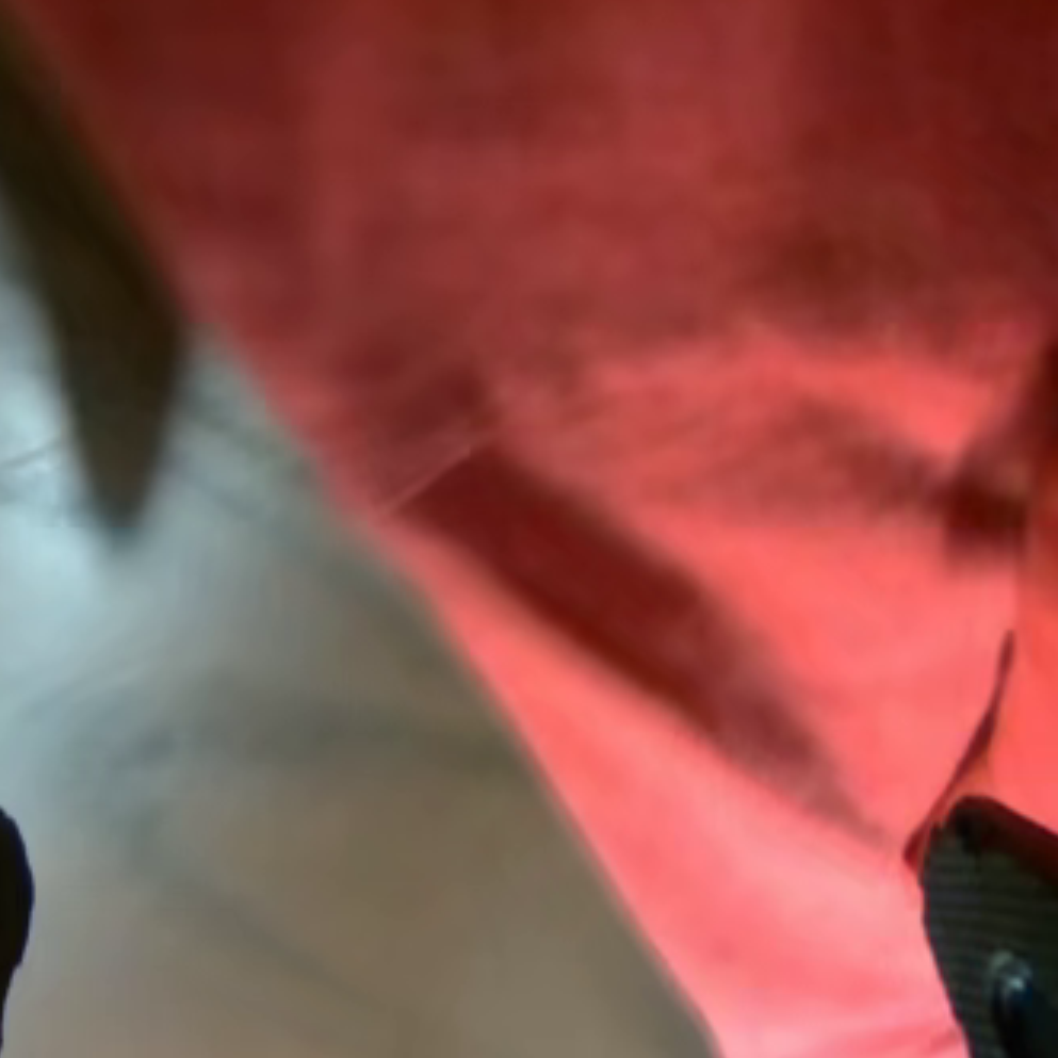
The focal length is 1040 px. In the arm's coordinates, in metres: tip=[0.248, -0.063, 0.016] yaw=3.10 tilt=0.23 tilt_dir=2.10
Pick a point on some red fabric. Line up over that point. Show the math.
Red fabric: pixel (835, 279)
Spot straight below the gripper: (436, 625)
Gap right in the image ≈ 0.038 m
Gap up in the image ≈ 0.042 m
Image right, in the arm's axes = (cos(yaw), sin(yaw)) = (cos(3.10), sin(3.10)) = (-0.999, 0.042)
Image up, in the arm's axes = (-sin(yaw), cos(yaw)) = (-0.042, -0.999)
Move = gap right × image right + gap up × image up = 0.038 × (-0.999, 0.042) + 0.042 × (-0.042, -0.999) = (-0.040, -0.040) m
New position = tip + move = (0.248, -0.063) + (-0.040, -0.040) = (0.208, -0.103) m
Length of the move = √((-0.040)² + (-0.040)²) = 0.057 m
Lined up already (within 0.02 m)? 0.057 ≥ 0.02, so no
